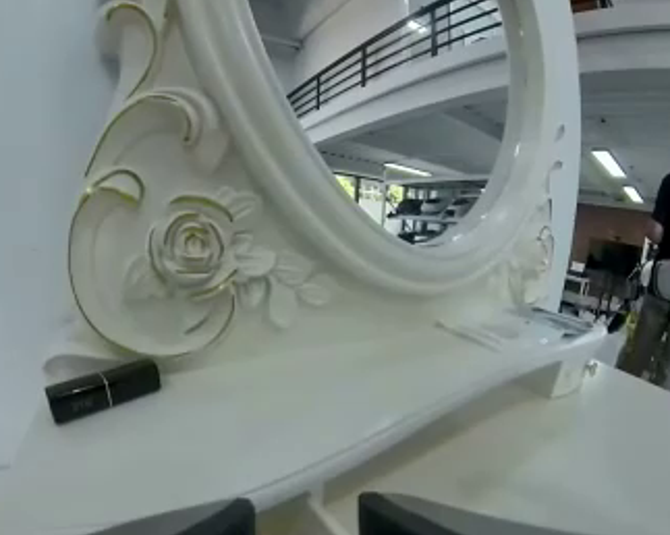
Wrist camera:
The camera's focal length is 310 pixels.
Seen from the camera, the shelf located at (260, 405) lies at a depth of 18.4 cm.
The picture puts point (459, 162) at a depth of 476.9 cm.
The scene depth at point (500, 198) is 43.3 cm.
